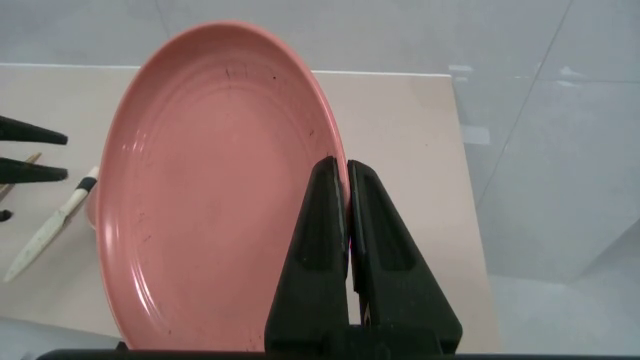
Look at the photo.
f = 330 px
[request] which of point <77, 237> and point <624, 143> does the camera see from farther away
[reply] I think point <624, 143>.
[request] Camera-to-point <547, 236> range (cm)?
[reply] Roughly 88.0 cm.
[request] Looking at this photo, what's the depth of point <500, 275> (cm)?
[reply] The depth is 102.8 cm.
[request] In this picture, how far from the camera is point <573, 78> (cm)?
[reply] Close to 57.6 cm.
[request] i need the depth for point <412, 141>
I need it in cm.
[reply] That's 49.7 cm.
